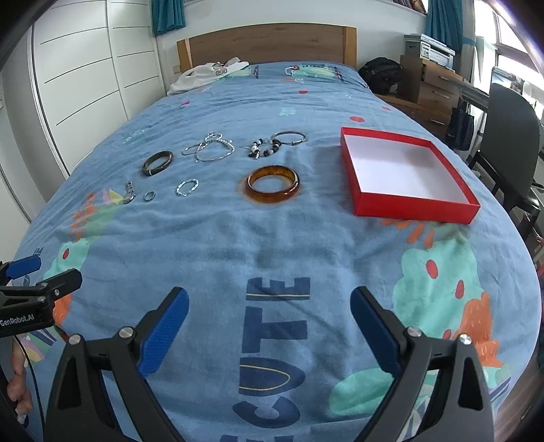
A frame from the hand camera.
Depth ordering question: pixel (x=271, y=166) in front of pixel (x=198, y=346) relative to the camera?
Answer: No
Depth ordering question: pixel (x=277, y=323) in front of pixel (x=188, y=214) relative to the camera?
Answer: Yes
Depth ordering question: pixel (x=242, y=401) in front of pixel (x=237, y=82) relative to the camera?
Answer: Yes
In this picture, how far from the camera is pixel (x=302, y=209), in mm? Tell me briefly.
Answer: Roughly 251 millimetres from the viewpoint.
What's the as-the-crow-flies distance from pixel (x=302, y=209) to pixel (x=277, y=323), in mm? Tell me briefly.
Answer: Around 137 millimetres.
